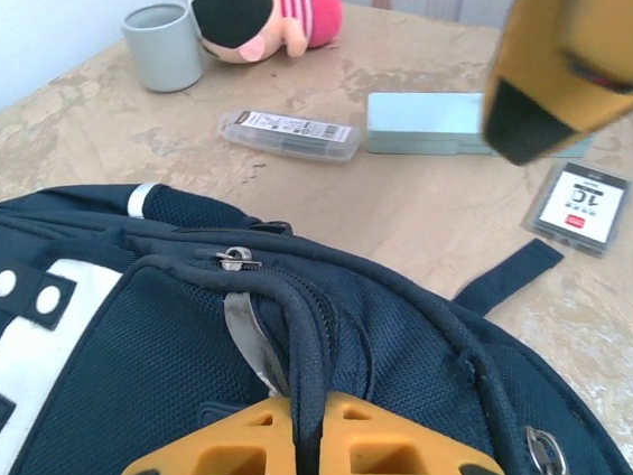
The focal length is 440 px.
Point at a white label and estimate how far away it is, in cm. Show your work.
Pixel: (269, 122)
Edges: (238, 117), (348, 135)
Size in the image = sqrt((348 - 238)^2 + (135 - 117)^2) = 111 px
Physical size ≈ 10.9 cm
Depth = focal length * physical size / size in the image = 440 * 10.9 / 111 = 43.2 cm
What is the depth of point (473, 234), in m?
0.338
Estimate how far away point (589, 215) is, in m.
0.333
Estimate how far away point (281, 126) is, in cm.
41.1
